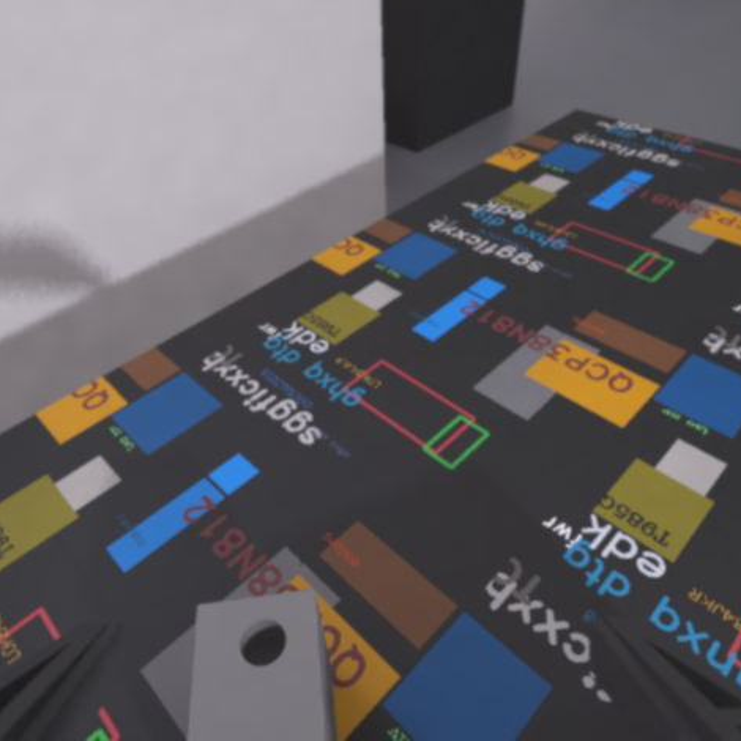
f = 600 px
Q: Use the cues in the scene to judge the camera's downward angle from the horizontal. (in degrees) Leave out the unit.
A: 43
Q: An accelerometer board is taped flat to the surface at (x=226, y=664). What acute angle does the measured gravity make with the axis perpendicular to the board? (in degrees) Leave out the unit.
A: 0
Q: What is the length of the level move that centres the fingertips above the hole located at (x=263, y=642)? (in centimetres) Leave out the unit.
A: 4.2
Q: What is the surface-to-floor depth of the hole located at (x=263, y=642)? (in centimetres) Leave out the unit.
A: 1.5
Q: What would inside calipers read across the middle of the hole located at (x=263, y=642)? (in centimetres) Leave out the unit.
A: 1.3
